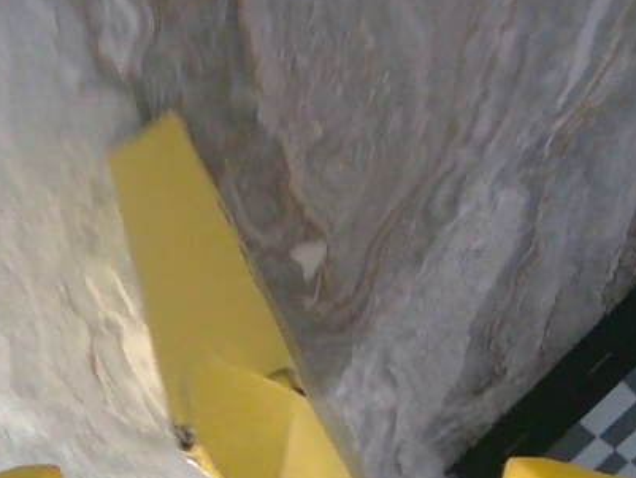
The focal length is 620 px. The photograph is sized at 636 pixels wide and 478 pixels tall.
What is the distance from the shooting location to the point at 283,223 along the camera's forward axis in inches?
11.31

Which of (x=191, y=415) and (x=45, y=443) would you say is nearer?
(x=191, y=415)

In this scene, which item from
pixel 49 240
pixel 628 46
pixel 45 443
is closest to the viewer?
pixel 49 240

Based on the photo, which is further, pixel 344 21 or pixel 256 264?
pixel 256 264

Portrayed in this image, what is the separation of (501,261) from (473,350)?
6.8 centimetres

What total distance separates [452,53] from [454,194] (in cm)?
7.5

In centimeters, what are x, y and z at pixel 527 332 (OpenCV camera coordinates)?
(13.9, 6.3, 42.5)

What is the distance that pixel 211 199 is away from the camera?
19.1 centimetres

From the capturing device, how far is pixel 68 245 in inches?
9.63

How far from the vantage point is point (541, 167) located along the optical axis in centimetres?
34.7

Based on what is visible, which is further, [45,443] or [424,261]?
[424,261]

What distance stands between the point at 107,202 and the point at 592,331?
1.190ft

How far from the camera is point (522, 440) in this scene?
0.45 meters

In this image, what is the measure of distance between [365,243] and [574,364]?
22.7 centimetres

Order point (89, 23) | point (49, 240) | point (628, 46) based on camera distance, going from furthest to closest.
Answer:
1. point (628, 46)
2. point (49, 240)
3. point (89, 23)

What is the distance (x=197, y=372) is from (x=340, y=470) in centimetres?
5.0

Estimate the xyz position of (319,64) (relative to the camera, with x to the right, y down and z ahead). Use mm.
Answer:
(0, -71, 256)

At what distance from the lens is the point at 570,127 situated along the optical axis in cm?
34.1

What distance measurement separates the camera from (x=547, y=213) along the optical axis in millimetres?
370

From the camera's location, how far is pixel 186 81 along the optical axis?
0.766 feet

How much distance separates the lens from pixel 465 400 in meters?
0.44

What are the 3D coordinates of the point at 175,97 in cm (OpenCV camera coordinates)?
(-5.4, -5.3, 23.5)

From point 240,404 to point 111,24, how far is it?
0.15m
